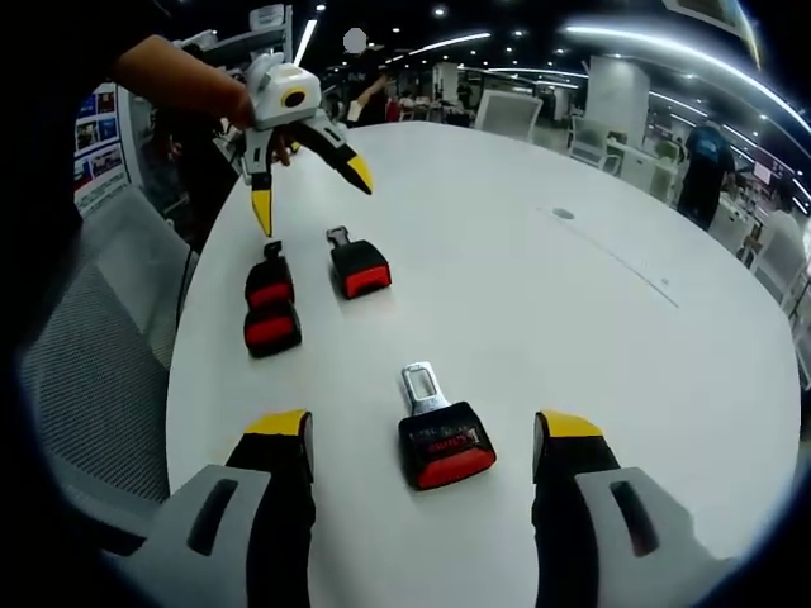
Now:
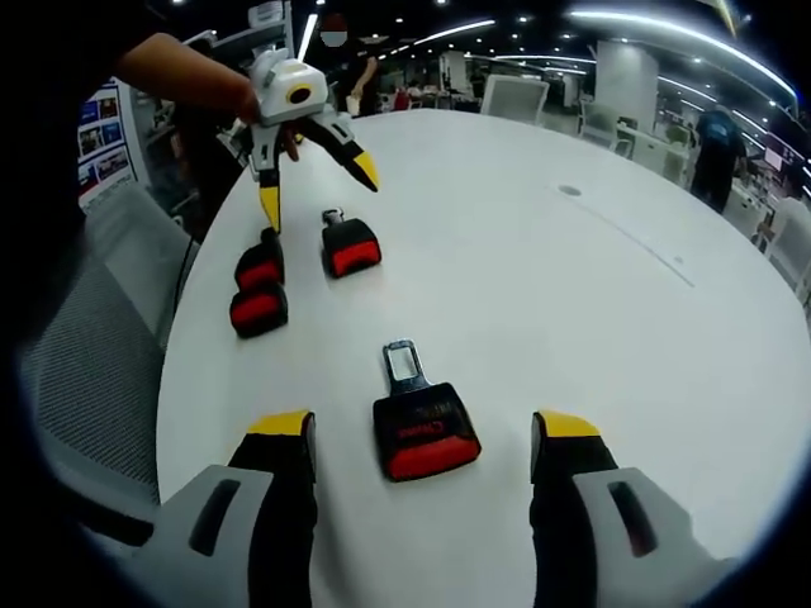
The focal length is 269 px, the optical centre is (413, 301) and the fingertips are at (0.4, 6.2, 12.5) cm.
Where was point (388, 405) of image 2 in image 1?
[412, 424]
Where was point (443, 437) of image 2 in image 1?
[464, 449]
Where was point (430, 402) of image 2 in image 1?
[450, 419]
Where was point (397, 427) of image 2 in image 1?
[423, 442]
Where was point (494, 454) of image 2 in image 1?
[508, 464]
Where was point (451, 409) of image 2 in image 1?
[470, 425]
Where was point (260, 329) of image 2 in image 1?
[275, 349]
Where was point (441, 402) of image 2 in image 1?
[460, 419]
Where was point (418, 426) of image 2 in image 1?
[443, 440]
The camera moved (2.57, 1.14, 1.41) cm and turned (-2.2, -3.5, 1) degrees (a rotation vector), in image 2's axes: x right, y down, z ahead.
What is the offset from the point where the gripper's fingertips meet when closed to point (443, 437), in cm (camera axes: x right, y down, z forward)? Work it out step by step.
Same point in image 1: (464, 449)
Lens distortion: too large to triangulate
Depth: about 13.0 cm
Right of the camera: about 1.6 cm
Down from the camera: about 7.3 cm
From the fingertips = (right, down, depth) - fingertips = (1.6, 7.3, 13.0) - (0.4, 6.2, 12.5) = (1.2, 1.1, 0.5) cm
Between the fingers? maybe
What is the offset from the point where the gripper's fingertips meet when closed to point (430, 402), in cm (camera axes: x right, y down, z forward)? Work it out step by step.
Same point in image 1: (450, 419)
Lens distortion: too large to triangulate
Depth: about 13.8 cm
Right of the camera: about 0.9 cm
Down from the camera: about 5.5 cm
From the fingertips = (right, down, depth) - fingertips = (0.9, 5.5, 13.8) - (0.4, 6.2, 12.5) = (0.5, -0.7, 1.3) cm
Between the fingers? maybe
